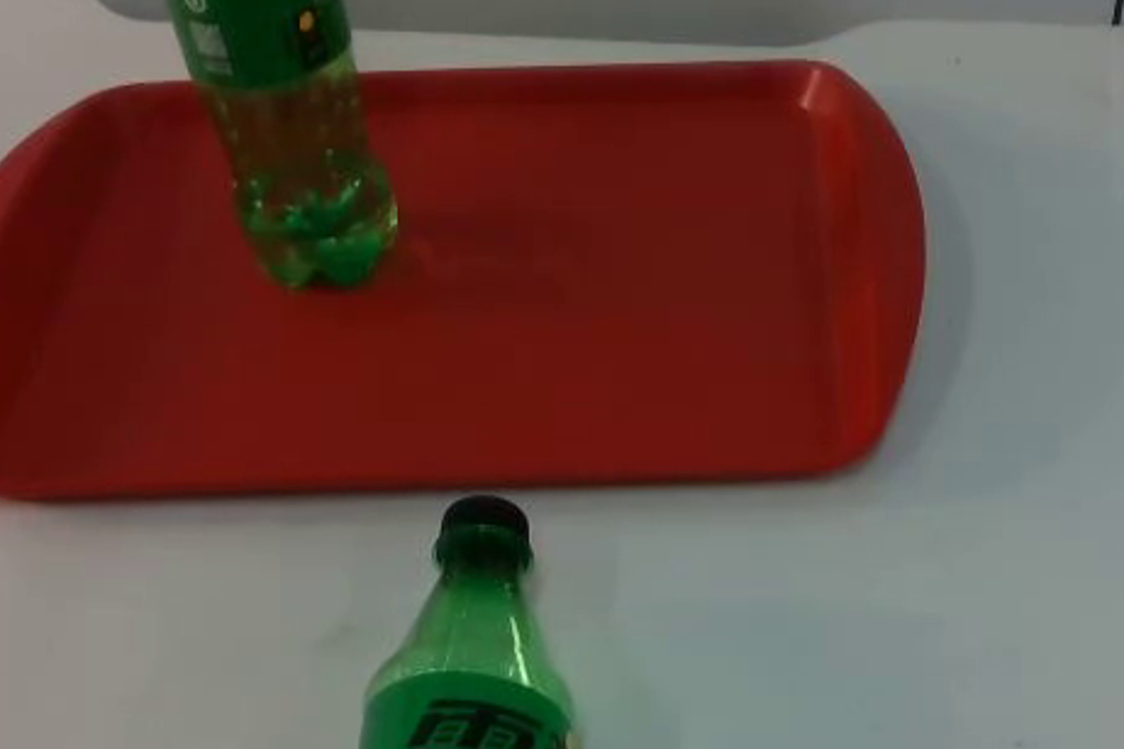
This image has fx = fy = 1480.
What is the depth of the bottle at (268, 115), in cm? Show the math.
True size: about 5.3 cm
Endpoints: (218, 128), (358, 93)
Size in the image = sqrt((358 - 218)^2 + (128 - 93)^2) = 144 px
Distance = focal length * true size / size in the image = 1480 * 5.3 / 144 = 54.5 cm
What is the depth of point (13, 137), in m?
0.704
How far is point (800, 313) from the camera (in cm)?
59.1
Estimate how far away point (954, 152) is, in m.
0.662
